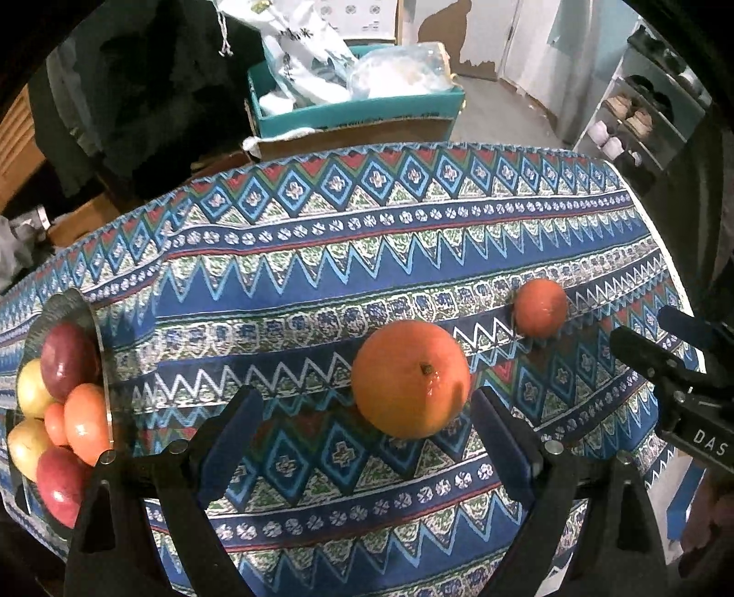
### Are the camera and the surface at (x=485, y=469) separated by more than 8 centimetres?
Yep

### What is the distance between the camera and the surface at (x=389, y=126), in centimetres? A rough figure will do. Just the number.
39

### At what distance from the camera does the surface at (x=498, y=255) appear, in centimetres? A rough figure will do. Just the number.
23

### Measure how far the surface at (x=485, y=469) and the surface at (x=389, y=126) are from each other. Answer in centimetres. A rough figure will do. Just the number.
47

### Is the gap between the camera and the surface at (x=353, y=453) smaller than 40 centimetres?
Yep

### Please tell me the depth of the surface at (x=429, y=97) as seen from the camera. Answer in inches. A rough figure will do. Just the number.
14

